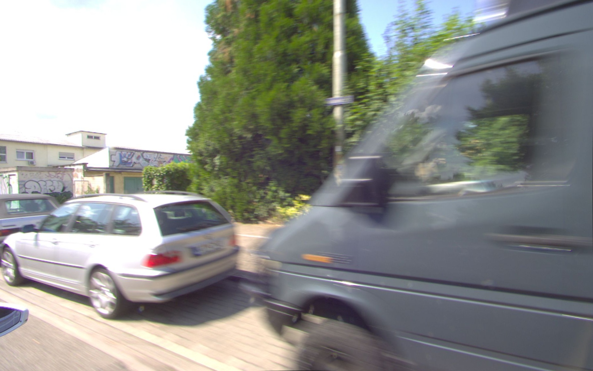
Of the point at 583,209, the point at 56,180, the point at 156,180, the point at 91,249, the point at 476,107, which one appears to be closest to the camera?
the point at 583,209

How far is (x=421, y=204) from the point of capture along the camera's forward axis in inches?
59.0

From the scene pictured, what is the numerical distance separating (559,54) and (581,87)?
0.16 metres

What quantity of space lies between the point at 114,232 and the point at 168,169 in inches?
583

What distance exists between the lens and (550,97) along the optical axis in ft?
7.93

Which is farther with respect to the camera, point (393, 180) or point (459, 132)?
point (459, 132)

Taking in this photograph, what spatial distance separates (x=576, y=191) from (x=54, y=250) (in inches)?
212

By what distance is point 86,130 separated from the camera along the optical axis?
47794 millimetres

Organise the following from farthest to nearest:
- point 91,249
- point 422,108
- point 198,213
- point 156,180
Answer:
point 156,180 > point 198,213 > point 91,249 > point 422,108

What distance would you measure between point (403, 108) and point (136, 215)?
3579mm

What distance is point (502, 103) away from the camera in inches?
106

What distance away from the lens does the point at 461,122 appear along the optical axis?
2.91 meters

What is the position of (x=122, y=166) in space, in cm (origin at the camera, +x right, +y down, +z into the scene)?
(-1713, -232, 2975)

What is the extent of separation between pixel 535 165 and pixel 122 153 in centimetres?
3351

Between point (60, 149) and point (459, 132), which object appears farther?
point (60, 149)

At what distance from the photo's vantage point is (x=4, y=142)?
1563 inches

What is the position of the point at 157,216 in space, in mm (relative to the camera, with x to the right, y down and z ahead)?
(-1722, 298, 3741)

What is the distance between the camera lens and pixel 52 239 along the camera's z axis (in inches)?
165

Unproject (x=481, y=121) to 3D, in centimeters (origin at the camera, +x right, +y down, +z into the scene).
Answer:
(175, -64, 287)

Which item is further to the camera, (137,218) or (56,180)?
(56,180)

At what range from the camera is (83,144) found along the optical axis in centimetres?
4691

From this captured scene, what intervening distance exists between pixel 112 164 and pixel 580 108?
110ft

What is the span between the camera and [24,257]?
4.62m
